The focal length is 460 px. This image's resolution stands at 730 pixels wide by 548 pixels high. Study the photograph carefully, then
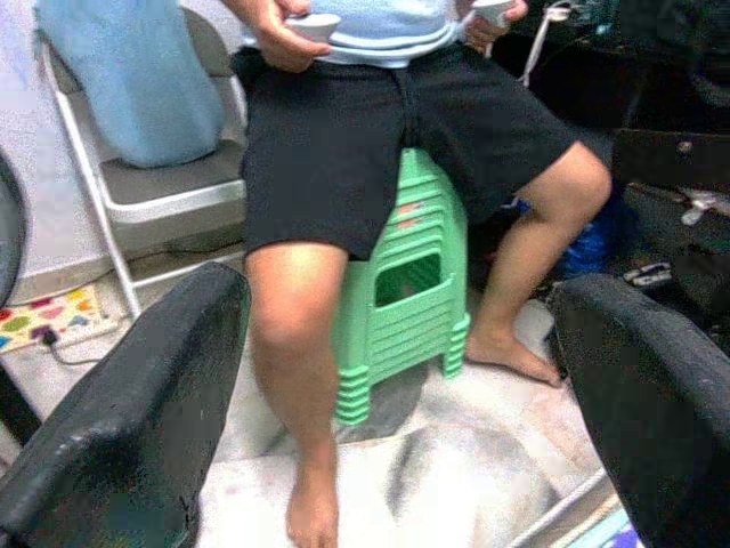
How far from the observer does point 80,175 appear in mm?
1203

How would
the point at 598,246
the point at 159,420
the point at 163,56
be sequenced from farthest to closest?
the point at 598,246 → the point at 163,56 → the point at 159,420

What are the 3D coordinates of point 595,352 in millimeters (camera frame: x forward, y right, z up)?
(86, 42, -16)

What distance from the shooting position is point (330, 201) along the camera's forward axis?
1.939ft

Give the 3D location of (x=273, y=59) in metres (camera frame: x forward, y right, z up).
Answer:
(0.619, -0.123, 0.276)

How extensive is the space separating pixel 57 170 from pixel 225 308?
1348mm

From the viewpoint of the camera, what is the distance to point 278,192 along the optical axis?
1.918ft

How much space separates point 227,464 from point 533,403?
64.6 centimetres

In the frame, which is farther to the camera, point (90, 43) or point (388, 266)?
point (90, 43)

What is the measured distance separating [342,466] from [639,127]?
0.92 m

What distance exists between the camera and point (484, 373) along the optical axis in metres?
1.07

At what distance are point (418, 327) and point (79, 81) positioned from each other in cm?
90.1

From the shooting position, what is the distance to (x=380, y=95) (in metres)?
0.66

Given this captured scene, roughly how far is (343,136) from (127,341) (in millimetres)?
587

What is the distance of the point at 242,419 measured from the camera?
3.258 feet

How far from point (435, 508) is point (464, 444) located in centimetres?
14.4

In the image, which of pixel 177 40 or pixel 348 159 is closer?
pixel 348 159

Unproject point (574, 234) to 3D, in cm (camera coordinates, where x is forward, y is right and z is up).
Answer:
(86.2, 38.4, 6.2)

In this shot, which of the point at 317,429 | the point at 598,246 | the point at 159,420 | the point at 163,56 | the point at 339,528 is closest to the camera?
the point at 159,420

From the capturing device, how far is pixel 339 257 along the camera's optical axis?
1.924 feet

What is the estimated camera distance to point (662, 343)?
7.0 centimetres

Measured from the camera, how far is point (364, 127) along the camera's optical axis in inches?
25.20
